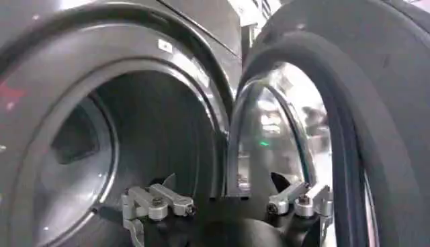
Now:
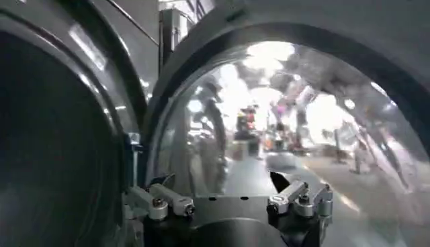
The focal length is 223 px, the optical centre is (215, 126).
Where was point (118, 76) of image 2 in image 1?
[217, 91]
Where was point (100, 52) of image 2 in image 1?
[207, 75]
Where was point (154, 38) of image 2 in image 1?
[238, 55]
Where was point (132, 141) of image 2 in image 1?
[227, 139]
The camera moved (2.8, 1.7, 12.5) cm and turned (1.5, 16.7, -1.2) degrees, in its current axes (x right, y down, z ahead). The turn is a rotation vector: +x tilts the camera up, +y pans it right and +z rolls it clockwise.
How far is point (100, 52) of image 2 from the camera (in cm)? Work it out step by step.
Same point in image 1: (207, 75)
Lens distortion: small
Without the rotation = (207, 75) rotated by (-1.5, -16.7, 1.2) degrees = (141, 78)
Shift in x = 141 − 100 = 41 px
Pixels from centre = 141 − 215 = -74 px
Depth = (focal length × move right − pixels from centre × move ahead) ÷ shift = (223 × 2.8 − (-74) × 12.5) ÷ 41 = (624.4 − (-925)) ÷ 41 = 1549.4 ÷ 41 = 37.8 cm
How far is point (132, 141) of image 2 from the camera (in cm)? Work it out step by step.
Same point in image 1: (227, 139)
Lens distortion: small
Without the rotation = (227, 139) rotated by (-1.5, -16.7, 1.2) degrees = (161, 145)
Shift in x = 161 − 132 = 29 px
Pixels from centre = 161 − 215 = -54 px
Depth = (focal length × move right − pixels from centre × move ahead) ÷ shift = (223 × 2.8 − (-54) × 12.5) ÷ 29 = (624.4 − (-675)) ÷ 29 = 1299.4 ÷ 29 = 44.8 cm
